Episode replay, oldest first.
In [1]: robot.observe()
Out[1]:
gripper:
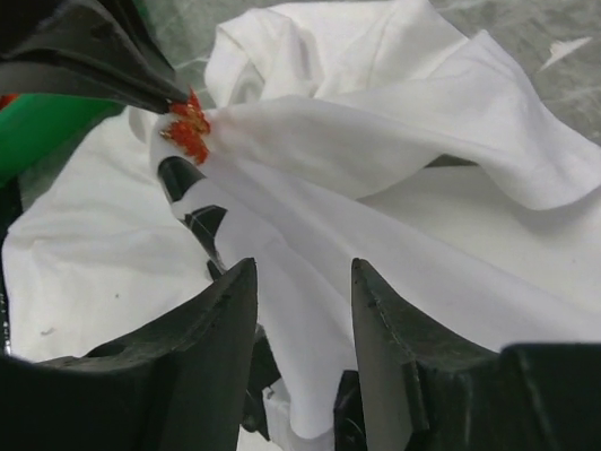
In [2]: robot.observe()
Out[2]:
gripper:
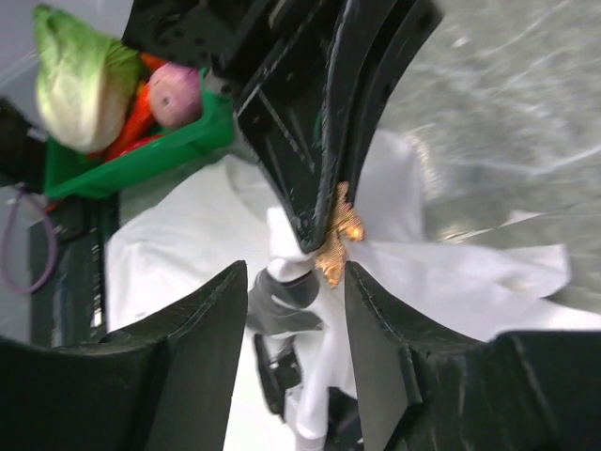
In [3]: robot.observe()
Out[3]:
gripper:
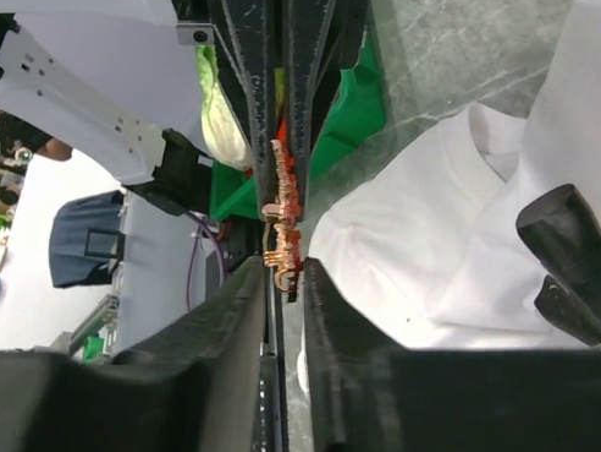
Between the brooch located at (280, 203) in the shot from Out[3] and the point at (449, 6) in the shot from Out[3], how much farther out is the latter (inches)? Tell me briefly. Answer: Estimated 10.4 in.
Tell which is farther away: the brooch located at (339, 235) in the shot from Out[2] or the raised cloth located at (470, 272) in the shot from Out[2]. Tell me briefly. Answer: The raised cloth, it's more distant.
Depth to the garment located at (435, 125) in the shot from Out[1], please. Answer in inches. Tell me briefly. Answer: About 8.6 in.
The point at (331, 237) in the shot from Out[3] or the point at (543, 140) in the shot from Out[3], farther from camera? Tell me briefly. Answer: The more distant is the point at (331, 237) in the shot from Out[3].
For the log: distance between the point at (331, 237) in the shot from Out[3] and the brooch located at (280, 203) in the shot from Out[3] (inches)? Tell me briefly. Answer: Around 11.8 in.
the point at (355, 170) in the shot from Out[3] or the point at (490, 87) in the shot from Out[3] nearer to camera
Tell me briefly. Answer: Looks like the point at (490, 87) in the shot from Out[3].
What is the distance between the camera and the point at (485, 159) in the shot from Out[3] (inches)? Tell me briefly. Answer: It's roughly 13.2 in from the lens.
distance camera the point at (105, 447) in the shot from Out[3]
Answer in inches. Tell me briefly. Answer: About 1.6 in from the camera.
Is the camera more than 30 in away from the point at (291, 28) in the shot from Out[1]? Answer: No.
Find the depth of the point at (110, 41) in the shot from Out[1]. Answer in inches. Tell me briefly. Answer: 5.9 in or so.
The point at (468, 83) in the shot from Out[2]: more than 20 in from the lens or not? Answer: No.
